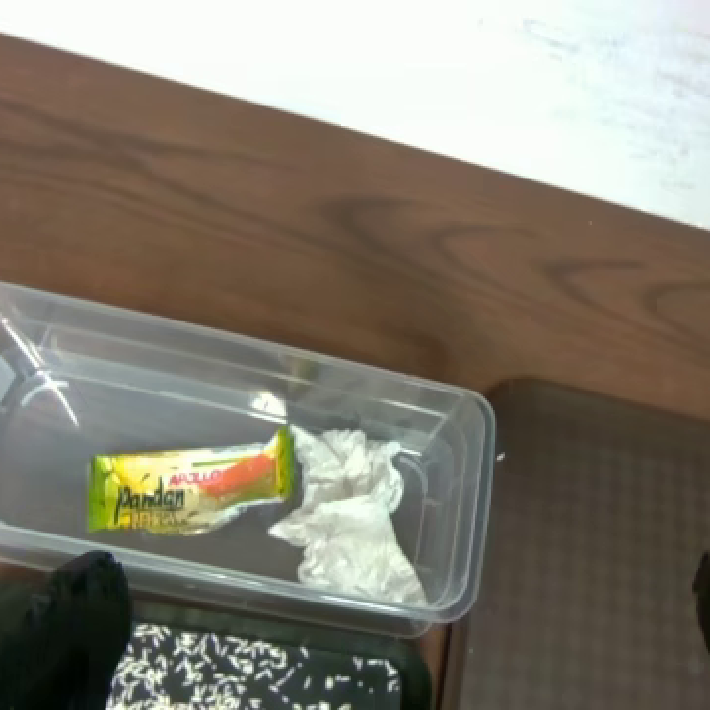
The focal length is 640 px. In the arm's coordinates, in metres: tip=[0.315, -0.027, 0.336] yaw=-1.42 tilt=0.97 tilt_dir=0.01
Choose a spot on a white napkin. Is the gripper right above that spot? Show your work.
White napkin: at (340, 529)
Where the gripper would land: (283, 672)
Gap right in the picture ~ 0.025 m
Gap up in the picture ~ 0.080 m
Picture right, in the arm's axes = (cos(yaw), sin(yaw)) = (cos(-1.42), sin(-1.42)) = (0.150, -0.989)
Picture up, in the arm's axes = (-sin(yaw), cos(yaw)) = (0.989, 0.150)
Move = gap right * picture right + gap up * picture up = 0.025 * (0.150, -0.989) + 0.080 * (0.989, 0.150) = (0.083, -0.013) m
New position = tip + move = (0.315, -0.027) + (0.083, -0.013) = (0.398, -0.040) m
Distance to move = sqrt(0.083**2 + (-0.013)**2) = 0.084 m
Lined up (within 0.02 m)? 0.084 >= 0.02, so no
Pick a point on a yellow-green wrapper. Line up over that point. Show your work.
Yellow-green wrapper: at (174, 492)
Where the gripper would land: (283, 672)
Gap right in the picture ~ -0.080 m
Gap up in the picture ~ 0.103 m
Picture right, in the arm's axes = (cos(yaw), sin(yaw)) = (cos(-1.42), sin(-1.42)) = (0.150, -0.989)
Picture up, in the arm's axes = (-sin(yaw), cos(yaw)) = (0.989, 0.150)
Move = gap right * picture right + gap up * picture up = -0.080 * (0.150, -0.989) + 0.103 * (0.989, 0.150) = (0.090, 0.095) m
New position = tip + move = (0.315, -0.027) + (0.090, 0.095) = (0.405, 0.068) m
Distance to move = sqrt(0.090**2 + 0.095**2) = 0.131 m
Already lined up (within 0.02 m)? 0.131 >= 0.02, so no
